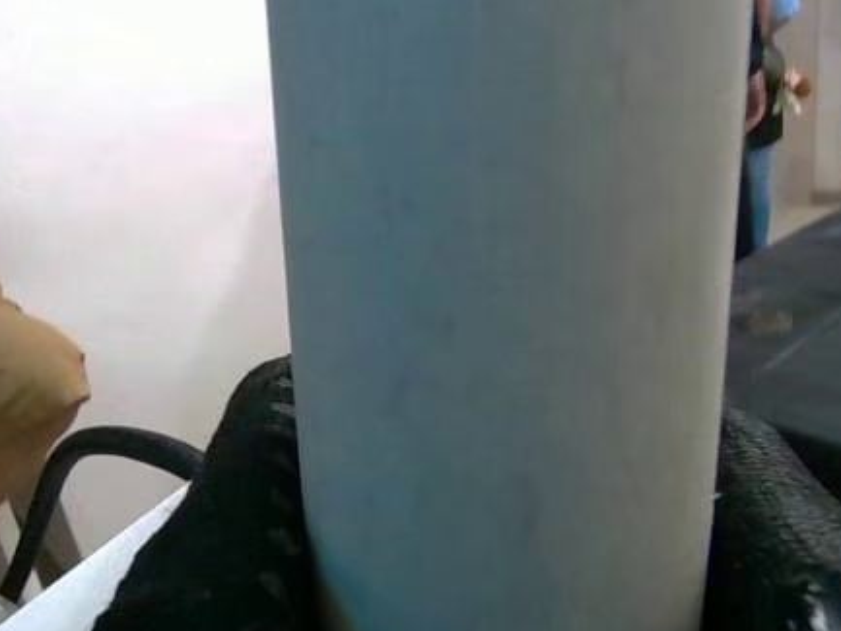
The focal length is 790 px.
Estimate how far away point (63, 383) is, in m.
0.950
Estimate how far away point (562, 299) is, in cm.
5.3
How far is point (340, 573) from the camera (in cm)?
6.2
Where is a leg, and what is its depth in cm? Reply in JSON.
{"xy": [511, 319], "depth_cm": 5.3}
